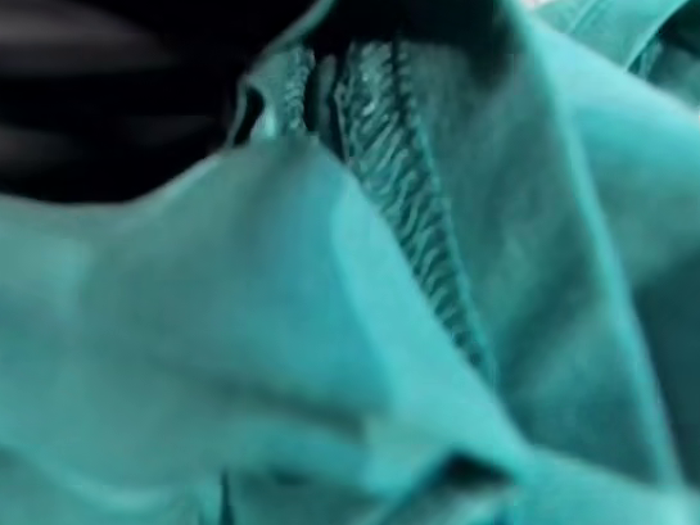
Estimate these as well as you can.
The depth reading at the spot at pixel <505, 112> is 76 mm.
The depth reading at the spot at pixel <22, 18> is 72 mm.
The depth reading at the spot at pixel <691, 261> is 61 mm.
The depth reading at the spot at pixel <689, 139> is 74 mm.
